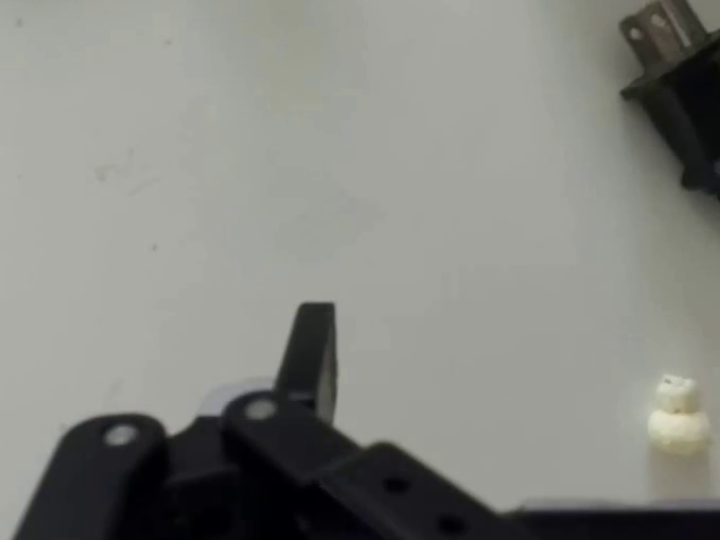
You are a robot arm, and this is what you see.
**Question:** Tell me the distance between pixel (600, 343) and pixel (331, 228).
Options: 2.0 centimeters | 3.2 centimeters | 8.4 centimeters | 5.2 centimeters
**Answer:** 8.4 centimeters

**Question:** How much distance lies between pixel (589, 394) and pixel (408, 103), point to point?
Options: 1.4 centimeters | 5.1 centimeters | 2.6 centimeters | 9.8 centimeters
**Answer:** 9.8 centimeters

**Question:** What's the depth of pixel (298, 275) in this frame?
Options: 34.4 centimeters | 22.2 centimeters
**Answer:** 22.2 centimeters

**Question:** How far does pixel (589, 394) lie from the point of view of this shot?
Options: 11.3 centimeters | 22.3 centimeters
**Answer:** 22.3 centimeters

